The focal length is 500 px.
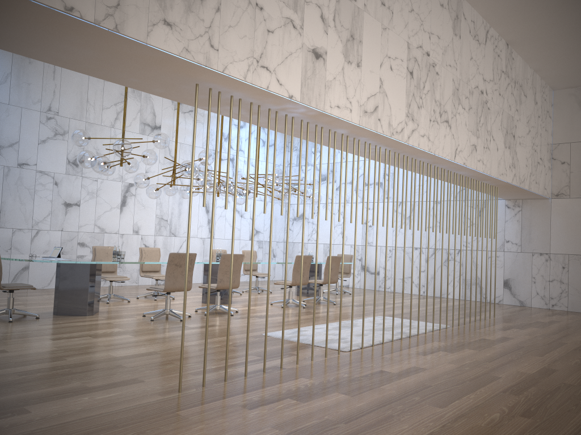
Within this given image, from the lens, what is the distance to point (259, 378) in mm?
4442

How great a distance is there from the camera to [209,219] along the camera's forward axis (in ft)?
46.4

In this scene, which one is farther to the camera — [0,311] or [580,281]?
[580,281]

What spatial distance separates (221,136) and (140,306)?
3.55 m

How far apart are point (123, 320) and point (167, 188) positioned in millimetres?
3039

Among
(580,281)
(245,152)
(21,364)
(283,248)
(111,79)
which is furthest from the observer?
(283,248)

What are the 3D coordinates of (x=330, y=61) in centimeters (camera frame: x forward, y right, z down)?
(497, 40, -155)

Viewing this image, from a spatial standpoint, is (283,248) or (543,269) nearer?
(543,269)

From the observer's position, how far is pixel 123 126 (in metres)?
8.22

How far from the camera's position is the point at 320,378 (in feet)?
14.8

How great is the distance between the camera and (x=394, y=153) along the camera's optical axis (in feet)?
22.7

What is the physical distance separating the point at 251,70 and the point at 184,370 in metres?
2.72

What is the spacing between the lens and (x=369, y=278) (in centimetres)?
1438

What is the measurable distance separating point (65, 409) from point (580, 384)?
14.6ft

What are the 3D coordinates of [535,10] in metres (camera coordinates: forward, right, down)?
(7.82, 3.81, -3.22)

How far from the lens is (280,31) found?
14.4 feet

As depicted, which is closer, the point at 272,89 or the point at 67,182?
the point at 272,89

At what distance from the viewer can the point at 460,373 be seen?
4.95m

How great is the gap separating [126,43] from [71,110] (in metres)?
8.69

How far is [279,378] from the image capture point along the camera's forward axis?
14.6ft

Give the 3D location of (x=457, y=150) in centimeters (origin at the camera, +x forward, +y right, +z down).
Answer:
(737, 245, -98)

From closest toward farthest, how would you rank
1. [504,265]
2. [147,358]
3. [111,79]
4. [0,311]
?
1. [111,79]
2. [147,358]
3. [0,311]
4. [504,265]

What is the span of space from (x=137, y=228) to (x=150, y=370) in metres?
8.34
